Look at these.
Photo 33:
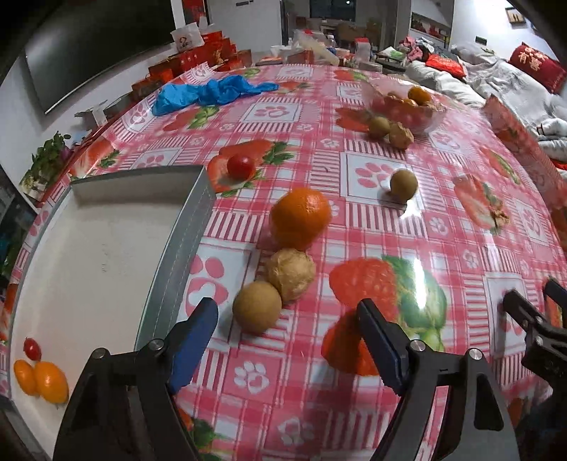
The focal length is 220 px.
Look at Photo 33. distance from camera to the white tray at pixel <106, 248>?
It's 0.147 meters away.
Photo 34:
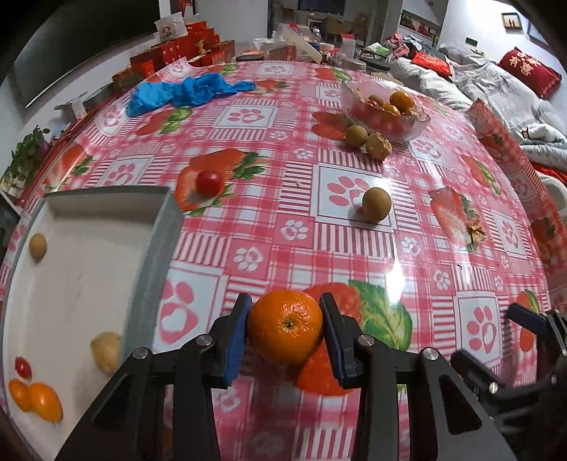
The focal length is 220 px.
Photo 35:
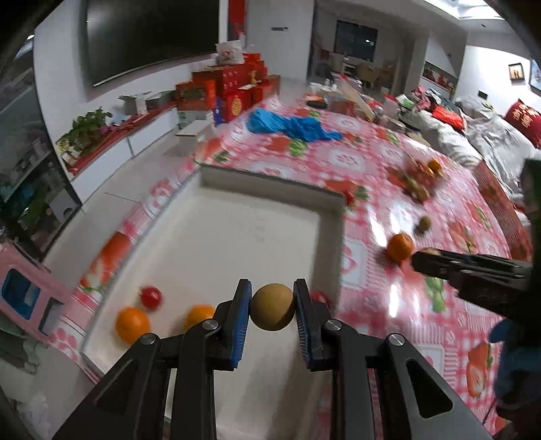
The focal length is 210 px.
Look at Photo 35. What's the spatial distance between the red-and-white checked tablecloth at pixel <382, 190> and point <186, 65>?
Looks like 2.495 meters.
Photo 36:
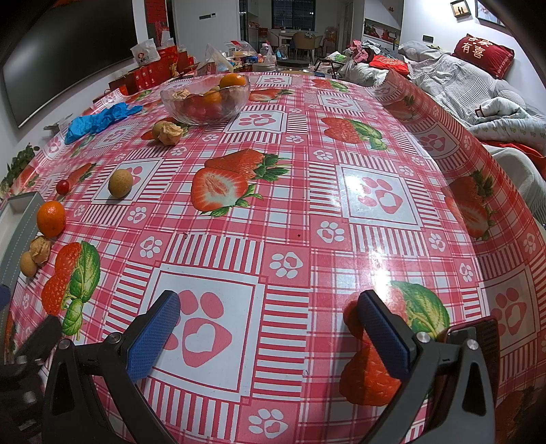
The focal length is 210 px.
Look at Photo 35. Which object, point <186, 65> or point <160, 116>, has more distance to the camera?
point <186, 65>
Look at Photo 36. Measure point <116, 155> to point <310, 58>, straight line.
Around 4.505 meters.
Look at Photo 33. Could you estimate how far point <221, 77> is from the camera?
0.402 meters, roughly.
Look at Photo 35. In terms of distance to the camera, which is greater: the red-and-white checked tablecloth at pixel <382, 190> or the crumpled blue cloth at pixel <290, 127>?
The crumpled blue cloth is further away.
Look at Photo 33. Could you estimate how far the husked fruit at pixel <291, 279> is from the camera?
Somewhere near 0.110 meters.
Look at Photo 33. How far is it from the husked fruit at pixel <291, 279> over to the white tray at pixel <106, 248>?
About 0.167 meters, straight-line.
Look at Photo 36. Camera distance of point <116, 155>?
Estimated at 0.219 meters.
